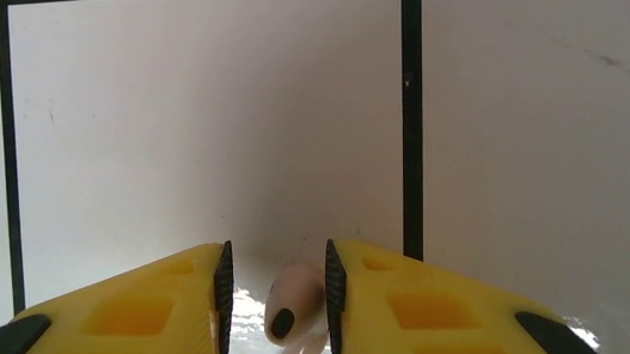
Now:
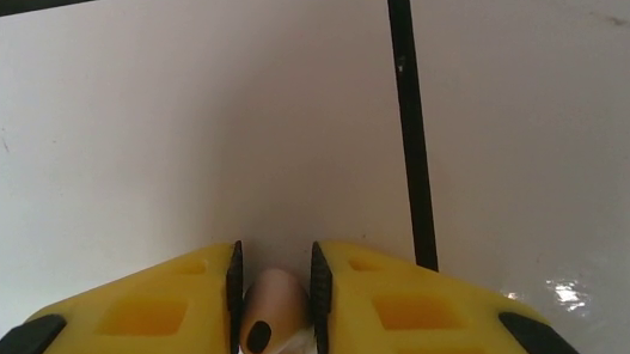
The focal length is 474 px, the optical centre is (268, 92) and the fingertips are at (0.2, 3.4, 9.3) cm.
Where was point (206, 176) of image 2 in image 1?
[222, 161]
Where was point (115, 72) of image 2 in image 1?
[154, 60]
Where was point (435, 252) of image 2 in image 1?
[422, 248]
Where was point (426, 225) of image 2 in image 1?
[416, 224]
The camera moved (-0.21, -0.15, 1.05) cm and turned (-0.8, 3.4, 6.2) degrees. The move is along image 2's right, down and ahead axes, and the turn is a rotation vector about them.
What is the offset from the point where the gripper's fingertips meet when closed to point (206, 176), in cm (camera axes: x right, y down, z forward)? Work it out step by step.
In image 1: (222, 161)
Lens distortion: small
Corrected for the turn = (222, 161) rotated by (0.8, -3.4, -6.2) degrees = (201, 161)
Shift in y = 161 − 176 = -15 px
Pixels from centre = 161 − 92 = 69 px
Depth = (focal length × move down − pixels from centre × move ahead) ÷ shift = (474 × (-0.15) − 69 × 1.05) ÷ (-15) = (-71.1 − 72.45) ÷ (-15) = -143.55 ÷ (-15) = 9.6 cm
Right of the camera = (x − centre x) × depth ÷ focal length = (206 − 268) × 9.6 ÷ 474 = -1.3 cm
Down from the camera = (y − centre y) × depth ÷ focal length = (176 − 92) × 9.6 ÷ 474 = 1.7 cm
Offset = (right, down, depth) − fingertips = (-1.3, 1.7, 9.6) − (0.2, 3.4, 9.3) = (-1.5, -1.7, 0.3) cm
Is that point where the fingertips would close? maybe
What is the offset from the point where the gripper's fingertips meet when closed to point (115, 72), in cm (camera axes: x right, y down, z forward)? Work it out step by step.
In image 1: (154, 60)
Lens distortion: small
Corrected for the turn = (154, 60) rotated by (0.8, -3.4, -6.2) degrees = (120, 67)
Shift in x = 120 − 115 = 5 px, too small to triangulate
Depth ≈ 9.7 cm
Right of the camera = (x − centre x) × depth ÷ focal length = (115 − 268) × 9.7 ÷ 474 = -3.1 cm
Down from the camera = (y − centre y) × depth ÷ focal length = (72 − 92) × 9.7 ÷ 474 = -0.4 cm
Offset = (right, down, depth) − fingertips = (-3.1, -0.4, 9.7) − (0.2, 3.4, 9.3) = (-3.3, -3.8, 0.4) cm
Is that point where the fingertips would close? no
